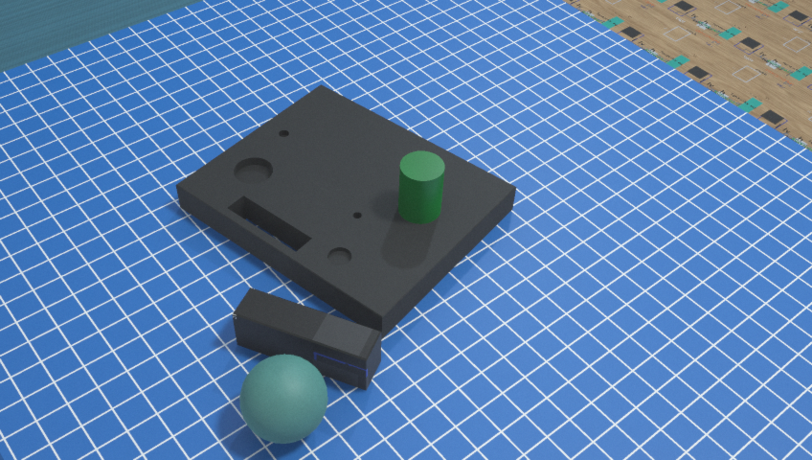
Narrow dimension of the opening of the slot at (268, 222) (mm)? 14
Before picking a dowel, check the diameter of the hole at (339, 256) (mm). 14
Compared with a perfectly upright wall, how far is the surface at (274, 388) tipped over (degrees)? 68
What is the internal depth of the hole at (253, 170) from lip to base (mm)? 6
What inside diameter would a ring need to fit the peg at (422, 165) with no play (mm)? 26
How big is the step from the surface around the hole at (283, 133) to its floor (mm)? 4
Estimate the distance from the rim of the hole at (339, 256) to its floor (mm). 3
